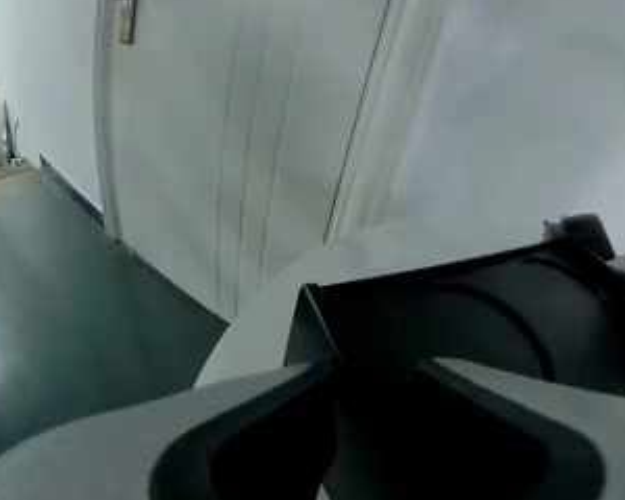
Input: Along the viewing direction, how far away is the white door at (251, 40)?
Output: 595 mm
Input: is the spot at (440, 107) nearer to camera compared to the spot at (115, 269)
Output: yes
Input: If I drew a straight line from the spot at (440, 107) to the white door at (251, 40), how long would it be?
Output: 435 mm
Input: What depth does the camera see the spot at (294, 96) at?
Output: 598 mm
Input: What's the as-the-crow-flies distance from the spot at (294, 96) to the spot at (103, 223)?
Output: 1272 mm
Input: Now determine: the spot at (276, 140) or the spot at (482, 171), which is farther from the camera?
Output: the spot at (276, 140)
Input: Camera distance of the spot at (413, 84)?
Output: 459 mm
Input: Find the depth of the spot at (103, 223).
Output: 1409 mm
